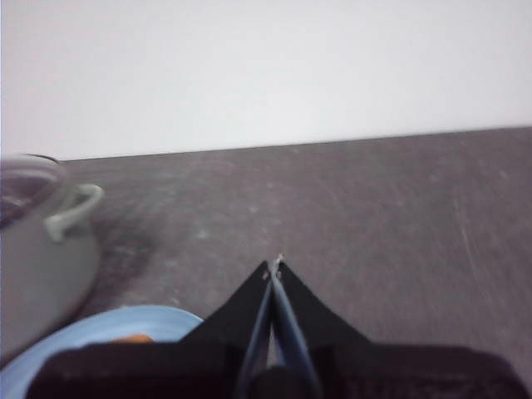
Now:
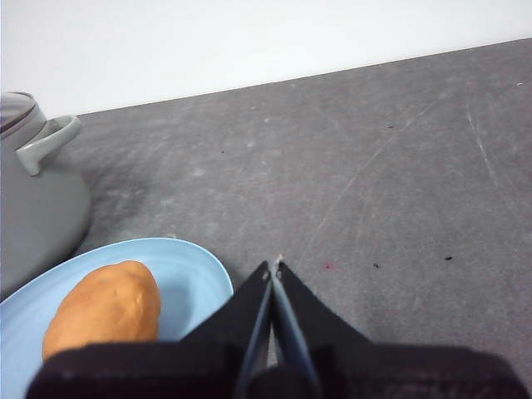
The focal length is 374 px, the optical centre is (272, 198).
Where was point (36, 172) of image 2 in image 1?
[61, 240]
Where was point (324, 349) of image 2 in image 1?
on the gripper
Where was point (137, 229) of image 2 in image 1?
[142, 289]
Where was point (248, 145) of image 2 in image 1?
[251, 210]
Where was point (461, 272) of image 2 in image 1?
hidden
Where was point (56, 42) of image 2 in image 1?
[78, 94]
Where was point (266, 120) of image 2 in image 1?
[269, 185]
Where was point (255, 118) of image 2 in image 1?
[259, 182]
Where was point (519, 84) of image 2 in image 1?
[503, 174]
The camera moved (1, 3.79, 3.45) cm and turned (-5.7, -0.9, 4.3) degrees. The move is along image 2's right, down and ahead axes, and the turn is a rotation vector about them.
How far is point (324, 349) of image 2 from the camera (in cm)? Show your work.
Match in image 1: it moves with the camera, so can't triangulate
Depth by eye ≈ 6.5 cm
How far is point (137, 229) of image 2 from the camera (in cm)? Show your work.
Match in image 1: (142, 289)
Lens distortion: small
With the camera's turn undone = (142, 289) rotated by (5.7, 0.9, -4.3) degrees = (157, 259)
Parallax in y = 259 − 229 = 30 px
Pixels from centre = 259 − 198 = 61 px
Depth = (focal length × move down − pixels from centre × move ahead) ÷ parallax = (374 × 3.79 − 61 × 3.45) ÷ 30 = (1417.46 − 210.45) ÷ 30 = 1207.01 ÷ 30 = 40.2 cm
